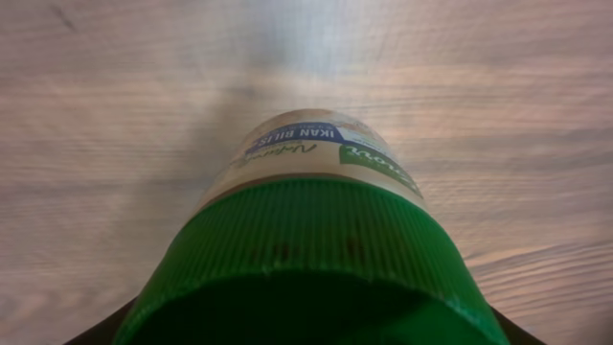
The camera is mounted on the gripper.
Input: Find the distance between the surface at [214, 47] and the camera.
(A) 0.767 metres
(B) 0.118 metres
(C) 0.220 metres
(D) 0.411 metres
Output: C
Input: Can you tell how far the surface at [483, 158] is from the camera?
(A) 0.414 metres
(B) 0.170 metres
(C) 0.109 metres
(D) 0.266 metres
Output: D
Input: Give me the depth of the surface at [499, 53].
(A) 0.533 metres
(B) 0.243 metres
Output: B
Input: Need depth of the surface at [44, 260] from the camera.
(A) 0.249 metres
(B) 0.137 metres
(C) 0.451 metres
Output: A
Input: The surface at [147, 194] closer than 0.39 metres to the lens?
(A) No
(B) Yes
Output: B
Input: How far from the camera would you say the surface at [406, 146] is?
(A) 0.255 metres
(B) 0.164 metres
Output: A
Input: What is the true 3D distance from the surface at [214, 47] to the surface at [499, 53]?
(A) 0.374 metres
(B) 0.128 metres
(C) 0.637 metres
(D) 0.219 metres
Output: D
